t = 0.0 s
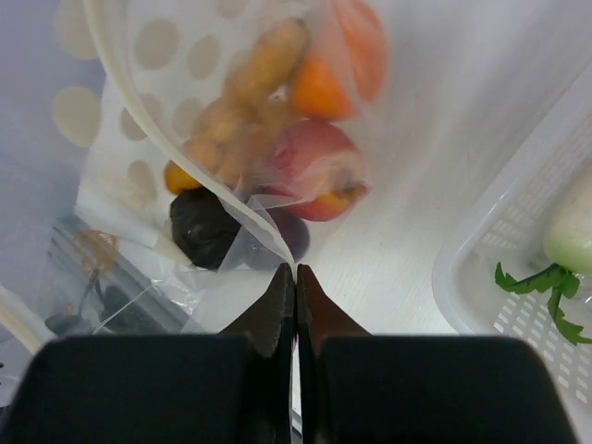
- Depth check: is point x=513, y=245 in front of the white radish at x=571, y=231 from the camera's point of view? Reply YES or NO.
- NO
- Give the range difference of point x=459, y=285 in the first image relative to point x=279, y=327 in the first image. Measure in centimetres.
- 14.0 centimeters
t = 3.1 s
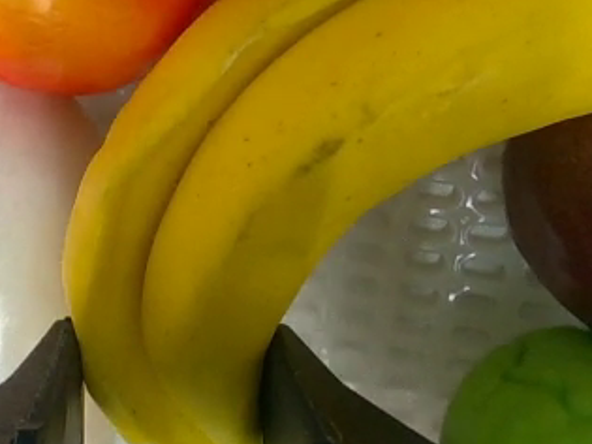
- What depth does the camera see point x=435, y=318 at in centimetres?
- 20.5 centimeters
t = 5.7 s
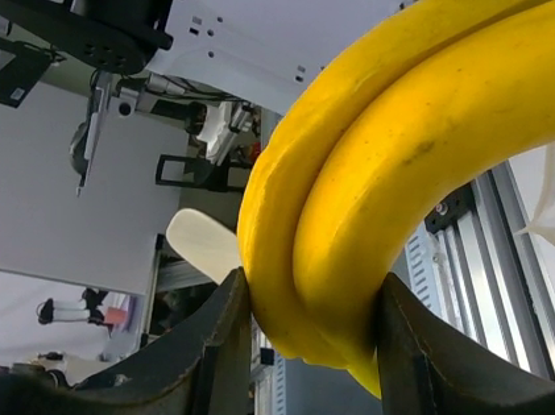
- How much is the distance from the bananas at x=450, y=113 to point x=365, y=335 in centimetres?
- 6.1 centimeters
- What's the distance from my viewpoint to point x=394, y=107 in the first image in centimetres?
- 33.9 centimeters
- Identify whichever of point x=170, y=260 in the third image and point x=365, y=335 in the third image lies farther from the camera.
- point x=170, y=260 in the third image
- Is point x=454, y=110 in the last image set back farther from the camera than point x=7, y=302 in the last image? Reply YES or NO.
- NO
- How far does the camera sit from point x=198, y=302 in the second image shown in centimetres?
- 11.7 centimeters
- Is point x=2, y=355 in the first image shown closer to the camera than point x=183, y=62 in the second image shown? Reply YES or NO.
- NO
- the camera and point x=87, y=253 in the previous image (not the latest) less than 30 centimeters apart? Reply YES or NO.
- YES
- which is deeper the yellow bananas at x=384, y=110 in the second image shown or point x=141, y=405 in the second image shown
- point x=141, y=405 in the second image shown
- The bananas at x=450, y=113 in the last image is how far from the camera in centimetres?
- 10.0 centimeters
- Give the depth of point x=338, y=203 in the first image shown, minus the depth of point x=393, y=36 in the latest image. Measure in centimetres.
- 15.6 centimeters
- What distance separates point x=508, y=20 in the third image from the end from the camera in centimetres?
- 28.9 centimeters
